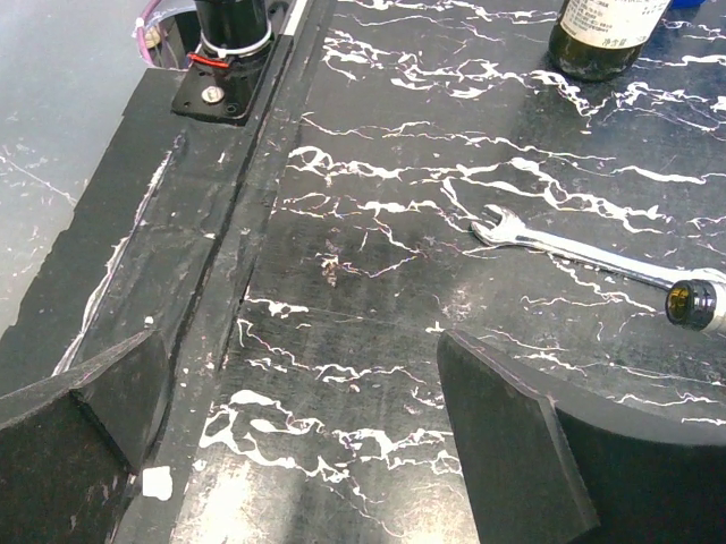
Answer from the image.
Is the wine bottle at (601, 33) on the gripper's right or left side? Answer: right
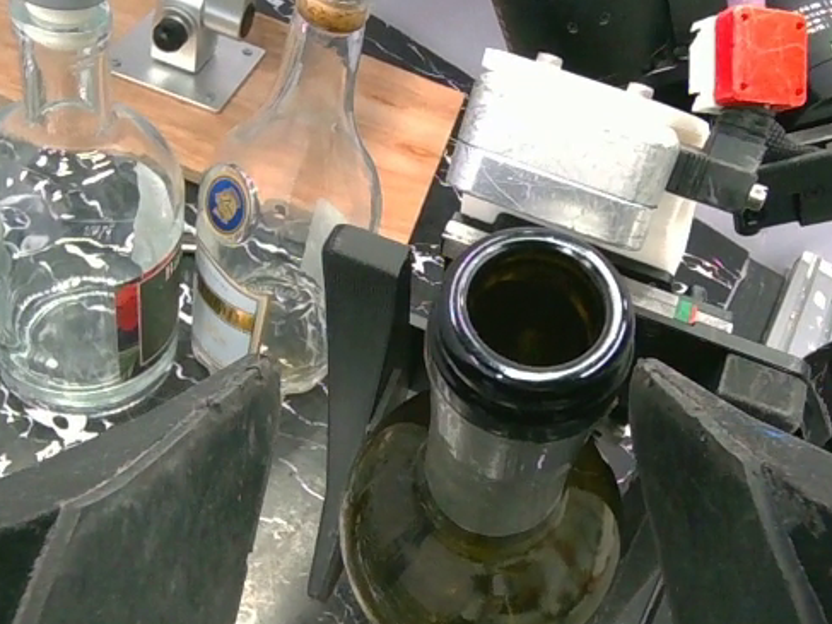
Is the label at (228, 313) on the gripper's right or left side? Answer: left
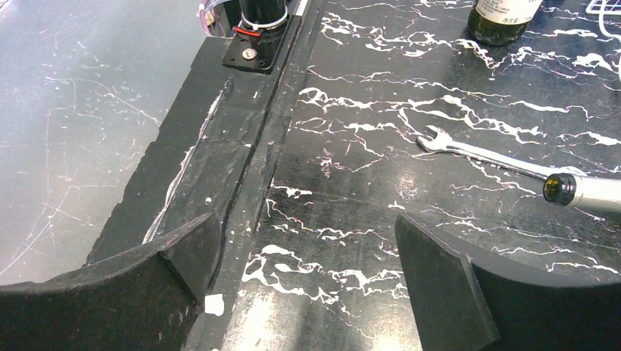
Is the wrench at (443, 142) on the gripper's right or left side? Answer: right
